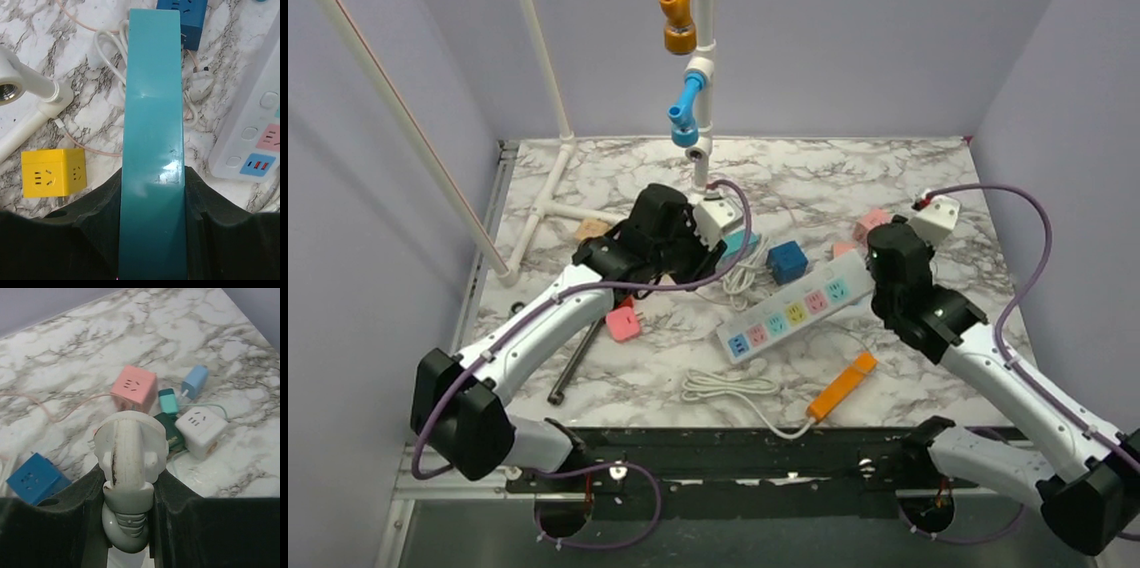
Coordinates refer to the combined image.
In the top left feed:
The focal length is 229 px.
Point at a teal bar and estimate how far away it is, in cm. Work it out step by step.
Pixel: (153, 87)
Edges: (123, 144), (183, 144)
Apparent span = 183 − 123 = 60 px
True span ≈ 3.0 cm
Depth = focal length × true span ÷ apparent span = 229 × 3.0 ÷ 60 = 11.4 cm
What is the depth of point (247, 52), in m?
0.322
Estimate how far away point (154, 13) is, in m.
0.134
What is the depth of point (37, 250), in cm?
4.5
